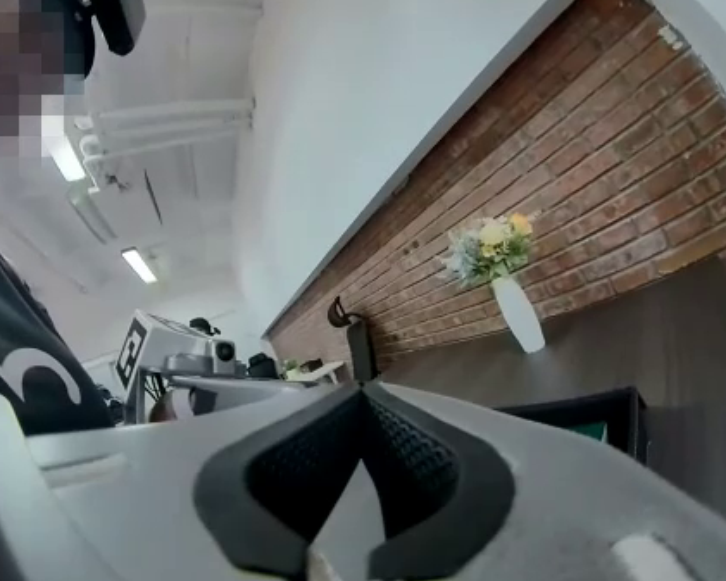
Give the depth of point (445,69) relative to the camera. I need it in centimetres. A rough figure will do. 53 cm
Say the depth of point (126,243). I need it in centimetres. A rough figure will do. 255 cm
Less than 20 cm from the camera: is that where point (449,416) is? yes
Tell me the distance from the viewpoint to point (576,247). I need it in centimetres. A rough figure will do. 57 cm
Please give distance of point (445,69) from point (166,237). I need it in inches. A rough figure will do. 144 in
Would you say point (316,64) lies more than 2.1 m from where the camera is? no
